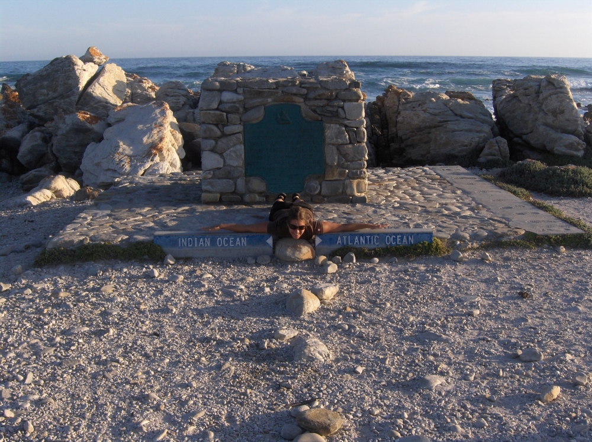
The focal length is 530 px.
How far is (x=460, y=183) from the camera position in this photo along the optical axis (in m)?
8.25

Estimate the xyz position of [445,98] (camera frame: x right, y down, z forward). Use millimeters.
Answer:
(3304, -2709, 11789)

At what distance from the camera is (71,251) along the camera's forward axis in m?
5.34

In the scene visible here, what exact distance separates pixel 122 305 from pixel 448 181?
5.64 meters

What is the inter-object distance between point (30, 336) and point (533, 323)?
3.84m

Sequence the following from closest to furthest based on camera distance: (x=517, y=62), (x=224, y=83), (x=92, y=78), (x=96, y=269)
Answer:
(x=96, y=269) < (x=224, y=83) < (x=92, y=78) < (x=517, y=62)

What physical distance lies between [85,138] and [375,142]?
21.2ft

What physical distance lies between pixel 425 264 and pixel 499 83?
10477 millimetres

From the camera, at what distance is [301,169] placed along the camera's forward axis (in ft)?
22.6

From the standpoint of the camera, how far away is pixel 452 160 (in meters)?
10.9

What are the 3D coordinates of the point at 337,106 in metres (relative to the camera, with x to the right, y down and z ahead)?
(0.51, -1.43, 6.67)

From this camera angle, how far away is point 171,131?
980 cm

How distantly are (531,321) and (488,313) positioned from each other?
0.32 metres

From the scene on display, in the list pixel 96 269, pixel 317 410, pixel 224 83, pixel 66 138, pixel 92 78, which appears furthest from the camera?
pixel 92 78

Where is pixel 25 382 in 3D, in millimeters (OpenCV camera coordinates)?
(-1737, 1039, 3428)

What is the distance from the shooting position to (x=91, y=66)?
44.3 feet

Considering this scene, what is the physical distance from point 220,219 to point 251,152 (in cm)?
104

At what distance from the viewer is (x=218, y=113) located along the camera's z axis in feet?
21.7

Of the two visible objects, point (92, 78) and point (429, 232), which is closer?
point (429, 232)

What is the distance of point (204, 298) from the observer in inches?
181

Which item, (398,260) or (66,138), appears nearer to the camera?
(398,260)

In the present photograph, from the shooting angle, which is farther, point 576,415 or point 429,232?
point 429,232

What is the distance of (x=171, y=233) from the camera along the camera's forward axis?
17.8ft
